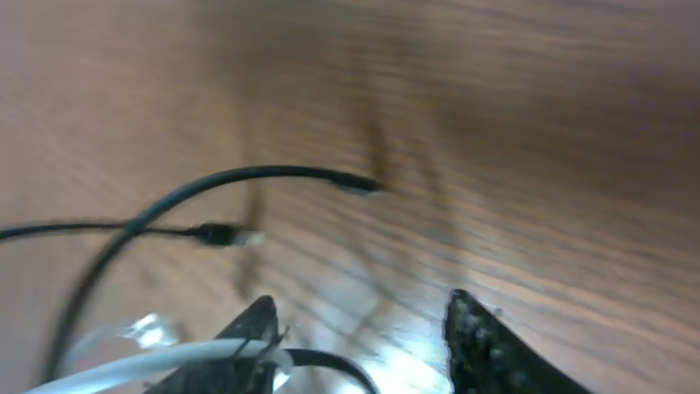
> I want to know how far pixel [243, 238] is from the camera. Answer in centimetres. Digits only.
21.7
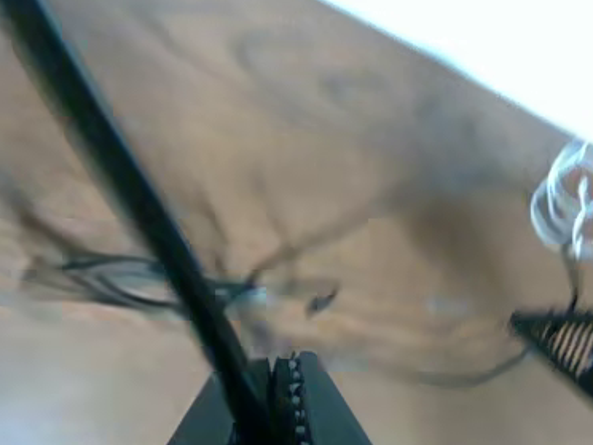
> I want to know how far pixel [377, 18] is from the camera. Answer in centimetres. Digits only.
57.3
